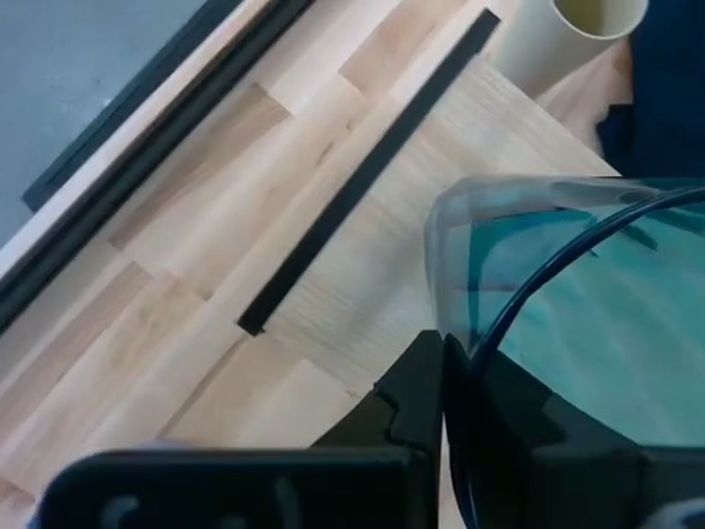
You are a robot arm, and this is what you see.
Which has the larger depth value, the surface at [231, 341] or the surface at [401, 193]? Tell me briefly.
The surface at [231, 341] sits farther back.
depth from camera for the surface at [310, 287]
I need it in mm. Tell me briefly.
Roughly 262 mm.
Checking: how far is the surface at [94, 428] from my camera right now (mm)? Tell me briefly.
Roughly 391 mm from the viewpoint.
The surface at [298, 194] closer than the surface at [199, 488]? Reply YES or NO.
NO
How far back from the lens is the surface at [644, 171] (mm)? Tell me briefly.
I'd say 420 mm.
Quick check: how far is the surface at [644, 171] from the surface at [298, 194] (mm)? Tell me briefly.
They're about 322 mm apart.
